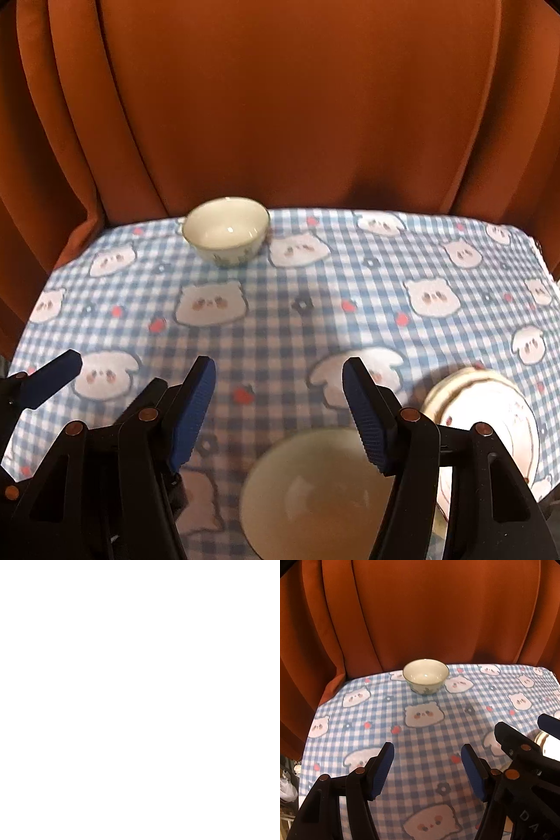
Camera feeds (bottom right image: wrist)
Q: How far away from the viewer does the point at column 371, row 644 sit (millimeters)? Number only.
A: 375
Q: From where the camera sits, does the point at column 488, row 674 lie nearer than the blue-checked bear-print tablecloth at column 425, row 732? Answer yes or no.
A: no
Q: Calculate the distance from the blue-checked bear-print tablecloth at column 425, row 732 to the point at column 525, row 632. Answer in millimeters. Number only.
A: 557
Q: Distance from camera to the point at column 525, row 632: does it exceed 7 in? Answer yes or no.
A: yes
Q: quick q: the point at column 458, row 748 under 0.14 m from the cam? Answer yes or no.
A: no
